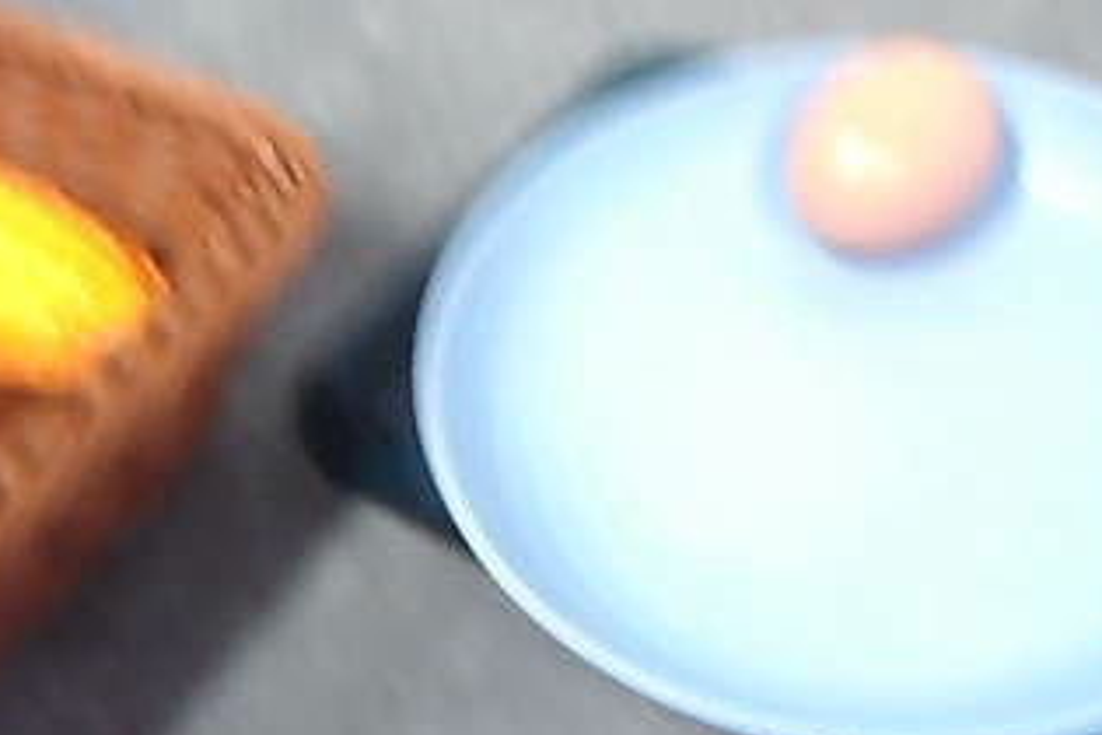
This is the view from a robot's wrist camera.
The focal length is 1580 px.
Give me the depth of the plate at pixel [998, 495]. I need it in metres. Around 0.337 m.
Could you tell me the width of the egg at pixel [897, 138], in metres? The egg at pixel [897, 138]: about 0.050 m.
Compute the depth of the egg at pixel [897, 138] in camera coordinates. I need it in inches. Maybe 14.2 in.
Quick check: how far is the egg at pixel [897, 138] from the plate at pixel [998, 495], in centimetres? Best guess: 8.6 cm.
